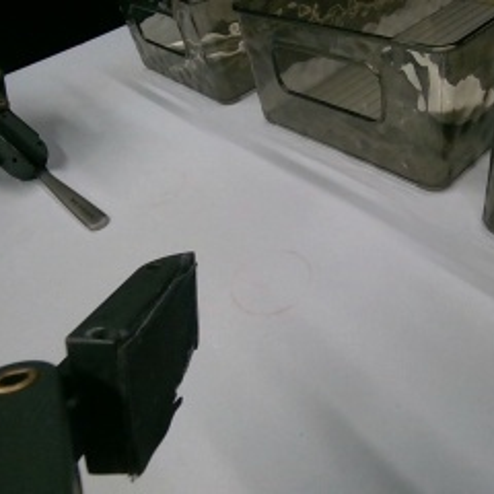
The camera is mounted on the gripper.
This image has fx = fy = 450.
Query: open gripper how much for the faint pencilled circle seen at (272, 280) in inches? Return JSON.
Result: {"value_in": 1.5}
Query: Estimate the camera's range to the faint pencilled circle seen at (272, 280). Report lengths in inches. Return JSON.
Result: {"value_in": 8.4}
